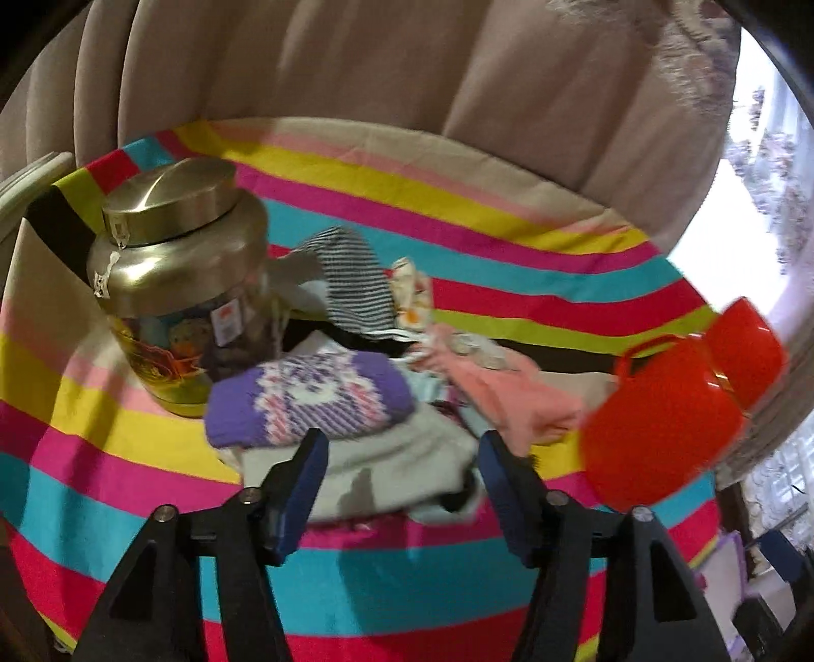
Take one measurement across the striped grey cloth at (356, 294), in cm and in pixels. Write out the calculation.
Real size ≈ 10.0 cm
Edge pixels: (322, 231), (375, 330)
Size in pixels = sqrt((375 - 322)^2 + (330 - 231)^2) = 112 px
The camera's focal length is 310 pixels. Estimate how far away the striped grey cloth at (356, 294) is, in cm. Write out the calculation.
Distance = focal length * real size / size in pixels = 310 * 10.0 / 112 = 27.7 cm
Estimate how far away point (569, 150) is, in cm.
38.8
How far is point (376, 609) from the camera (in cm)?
15.0
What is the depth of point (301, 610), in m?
0.14
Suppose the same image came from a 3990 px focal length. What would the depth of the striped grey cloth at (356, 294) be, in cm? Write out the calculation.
Distance = focal length * real size / size in pixels = 3990 * 10.0 / 112 = 356.2 cm
